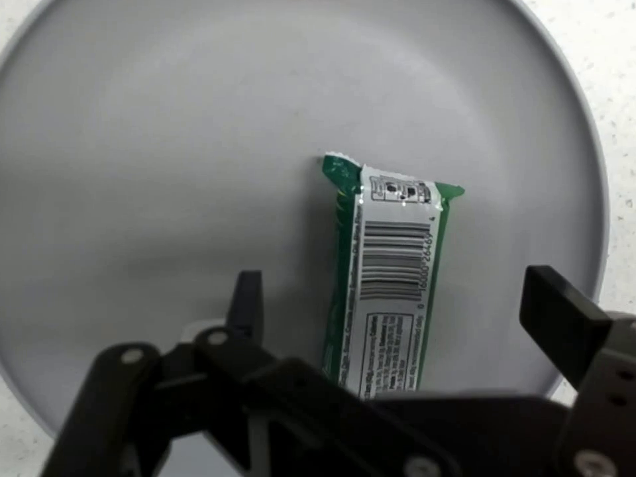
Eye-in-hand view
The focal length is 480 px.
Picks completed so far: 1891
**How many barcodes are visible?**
There is one barcode.

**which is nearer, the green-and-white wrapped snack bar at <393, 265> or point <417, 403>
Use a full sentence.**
The green-and-white wrapped snack bar at <393, 265> and point <417, 403> differ in depth, and the closer of them is point <417, 403>.

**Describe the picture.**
A green and white wrapped snack bar lies on a gray plate on a speckled white surface, with a black gripper in the foreground.

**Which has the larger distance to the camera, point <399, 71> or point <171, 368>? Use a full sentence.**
Of point <399, 71> and point <171, 368>, the more distant from the viewpoint is point <399, 71>.

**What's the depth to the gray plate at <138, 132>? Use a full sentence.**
The z-distance from the camera to the gray plate at <138, 132> is 20 centimeters.

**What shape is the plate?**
Round

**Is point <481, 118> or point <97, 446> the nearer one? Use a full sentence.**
Between point <481, 118> and point <97, 446>, the lens is nearest to point <97, 446>.

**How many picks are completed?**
1891 picks

